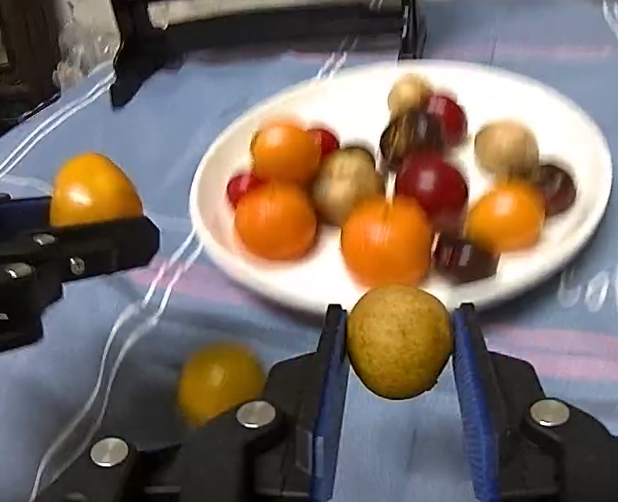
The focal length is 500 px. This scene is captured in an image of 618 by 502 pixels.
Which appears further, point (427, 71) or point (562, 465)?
point (427, 71)

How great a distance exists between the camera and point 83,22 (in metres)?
1.420

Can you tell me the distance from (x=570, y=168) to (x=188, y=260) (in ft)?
0.793

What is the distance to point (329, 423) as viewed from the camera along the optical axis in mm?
85

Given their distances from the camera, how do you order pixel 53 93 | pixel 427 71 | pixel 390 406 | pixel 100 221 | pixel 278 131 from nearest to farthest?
pixel 100 221 → pixel 390 406 → pixel 278 131 → pixel 427 71 → pixel 53 93

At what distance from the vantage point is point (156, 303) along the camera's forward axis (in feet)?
0.923

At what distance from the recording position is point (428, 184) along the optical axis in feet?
0.825

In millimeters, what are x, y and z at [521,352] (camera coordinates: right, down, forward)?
(92, 47, 205)

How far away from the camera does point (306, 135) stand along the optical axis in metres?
0.263

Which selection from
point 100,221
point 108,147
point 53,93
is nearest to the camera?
point 100,221

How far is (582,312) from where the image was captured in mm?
209

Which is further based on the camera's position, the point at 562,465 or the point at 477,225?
the point at 477,225

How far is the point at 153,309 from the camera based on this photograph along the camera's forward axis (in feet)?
0.910

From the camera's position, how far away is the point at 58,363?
0.260 meters

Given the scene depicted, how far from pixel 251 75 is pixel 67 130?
0.219 meters

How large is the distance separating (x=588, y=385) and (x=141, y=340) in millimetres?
222

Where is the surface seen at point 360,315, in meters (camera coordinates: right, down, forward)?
(0.011, 0.015, 0.112)

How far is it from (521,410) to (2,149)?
1.915 ft

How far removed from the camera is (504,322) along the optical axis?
220mm

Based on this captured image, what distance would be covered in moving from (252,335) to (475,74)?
0.844 feet

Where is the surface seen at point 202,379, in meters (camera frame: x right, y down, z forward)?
(-0.046, 0.053, 0.200)

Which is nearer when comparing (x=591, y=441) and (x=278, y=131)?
(x=591, y=441)

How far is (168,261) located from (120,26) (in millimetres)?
375
